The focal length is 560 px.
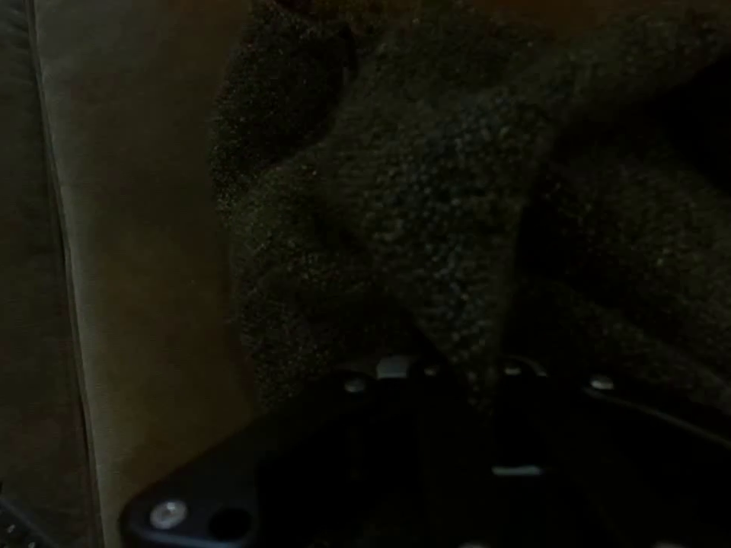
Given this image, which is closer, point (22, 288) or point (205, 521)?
point (205, 521)

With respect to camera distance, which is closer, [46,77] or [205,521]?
[205,521]

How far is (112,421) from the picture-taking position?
348 mm

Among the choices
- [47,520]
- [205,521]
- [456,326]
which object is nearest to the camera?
[205,521]

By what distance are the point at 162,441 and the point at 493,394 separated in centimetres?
28.7

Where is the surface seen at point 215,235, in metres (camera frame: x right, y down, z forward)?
(-0.100, -0.026, 0.369)

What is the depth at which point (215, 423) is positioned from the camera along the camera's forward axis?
34.7 centimetres

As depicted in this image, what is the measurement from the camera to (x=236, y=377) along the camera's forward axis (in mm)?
352

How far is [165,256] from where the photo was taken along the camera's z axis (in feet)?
1.194

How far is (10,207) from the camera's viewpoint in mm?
369

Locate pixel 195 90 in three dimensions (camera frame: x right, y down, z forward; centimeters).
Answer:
(-11.9, -12.9, 38.8)

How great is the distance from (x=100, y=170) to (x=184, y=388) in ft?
0.526

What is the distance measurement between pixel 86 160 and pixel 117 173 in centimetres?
2.4

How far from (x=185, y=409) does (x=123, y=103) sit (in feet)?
0.706

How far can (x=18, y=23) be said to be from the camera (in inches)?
15.64

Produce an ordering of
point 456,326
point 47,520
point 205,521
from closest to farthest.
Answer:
1. point 205,521
2. point 456,326
3. point 47,520

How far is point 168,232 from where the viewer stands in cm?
36.8

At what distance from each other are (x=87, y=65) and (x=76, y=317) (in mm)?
179

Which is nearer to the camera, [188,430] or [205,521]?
[205,521]

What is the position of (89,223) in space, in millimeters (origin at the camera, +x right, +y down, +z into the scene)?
(-185, -34, 367)

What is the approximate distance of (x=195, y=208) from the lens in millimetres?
372

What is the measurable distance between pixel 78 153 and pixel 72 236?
0.059 metres

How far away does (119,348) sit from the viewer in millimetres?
353
